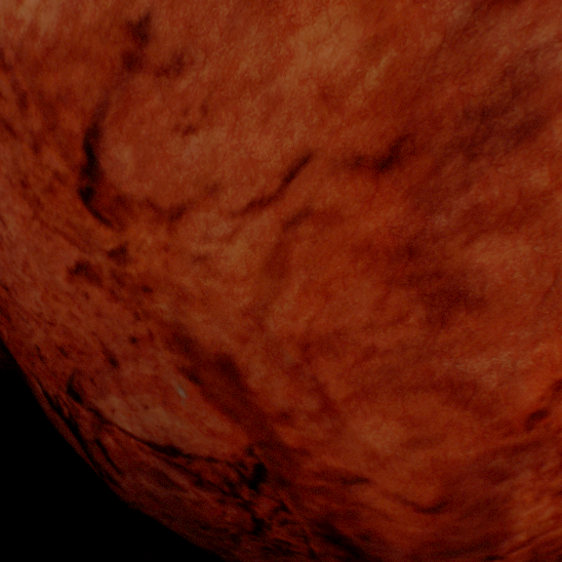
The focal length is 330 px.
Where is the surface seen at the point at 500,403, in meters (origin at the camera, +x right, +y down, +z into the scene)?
(1.18, 0.66, 1.72)

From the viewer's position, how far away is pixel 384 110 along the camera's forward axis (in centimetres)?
169

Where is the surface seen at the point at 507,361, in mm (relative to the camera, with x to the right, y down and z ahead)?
(1162, 417, 1660)

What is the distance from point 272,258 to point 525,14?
1582 millimetres

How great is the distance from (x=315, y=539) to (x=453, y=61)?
3601 mm

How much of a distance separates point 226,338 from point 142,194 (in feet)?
3.99

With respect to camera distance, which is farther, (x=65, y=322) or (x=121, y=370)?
(x=65, y=322)

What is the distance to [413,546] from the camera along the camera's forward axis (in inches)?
89.8

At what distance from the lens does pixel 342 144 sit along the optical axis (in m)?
1.80

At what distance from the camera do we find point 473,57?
4.98 ft

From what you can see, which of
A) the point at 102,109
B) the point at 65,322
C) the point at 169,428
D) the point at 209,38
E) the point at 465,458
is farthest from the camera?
the point at 65,322

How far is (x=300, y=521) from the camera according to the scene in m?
2.76

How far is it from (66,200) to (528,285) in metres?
3.45

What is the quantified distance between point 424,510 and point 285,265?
180cm

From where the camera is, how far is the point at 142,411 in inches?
136

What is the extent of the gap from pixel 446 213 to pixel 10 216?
4215 millimetres

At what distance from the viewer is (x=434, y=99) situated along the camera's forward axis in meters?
1.60

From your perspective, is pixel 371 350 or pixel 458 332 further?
pixel 371 350

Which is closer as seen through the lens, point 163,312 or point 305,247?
point 305,247

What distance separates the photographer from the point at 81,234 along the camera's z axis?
9.81 feet

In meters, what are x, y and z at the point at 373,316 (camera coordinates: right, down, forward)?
(0.54, 0.21, 1.89)

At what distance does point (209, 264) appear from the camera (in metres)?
2.29

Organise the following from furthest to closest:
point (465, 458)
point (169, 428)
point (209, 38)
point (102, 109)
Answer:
point (169, 428), point (102, 109), point (209, 38), point (465, 458)
